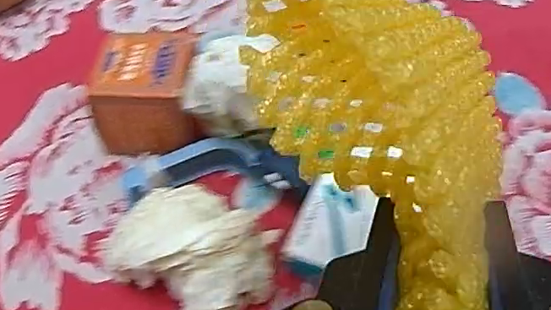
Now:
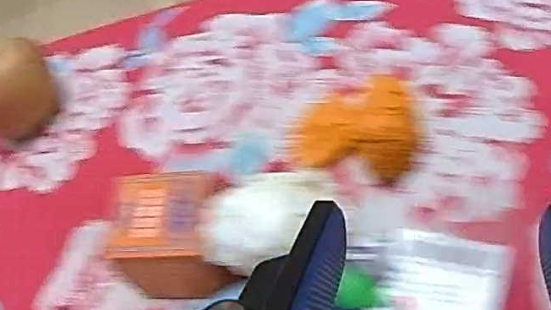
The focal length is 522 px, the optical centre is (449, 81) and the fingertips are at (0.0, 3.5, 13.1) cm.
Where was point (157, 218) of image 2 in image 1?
[137, 65]
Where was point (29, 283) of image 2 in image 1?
out of view
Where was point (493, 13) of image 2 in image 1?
out of view
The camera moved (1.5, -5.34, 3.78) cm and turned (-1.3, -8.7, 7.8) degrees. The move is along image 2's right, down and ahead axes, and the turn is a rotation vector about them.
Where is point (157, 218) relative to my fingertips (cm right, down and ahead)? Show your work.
Same point in image 1: (137, 65)
Lens distortion: too large to triangulate
Estimated depth ≈ 19.0 cm
Right of the camera ≈ -12.3 cm
Down from the camera ≈ 5.8 cm
Offset = (right, down, depth) - fingertips = (-12.3, 5.8, 19.0) - (0.0, 3.5, 13.1) = (-12.3, 2.3, 5.9) cm
Between the fingers? no
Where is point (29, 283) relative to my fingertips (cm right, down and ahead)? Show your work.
Same point in image 1: out of view, so can't triangulate
Estimated depth ≈ 19.9 cm
Right of the camera ≈ -23.0 cm
Down from the camera ≈ 11.0 cm
Offset = (right, down, depth) - fingertips = (-23.0, 11.0, 19.9) - (0.0, 3.5, 13.1) = (-23.0, 7.5, 6.8) cm
Between the fingers? no
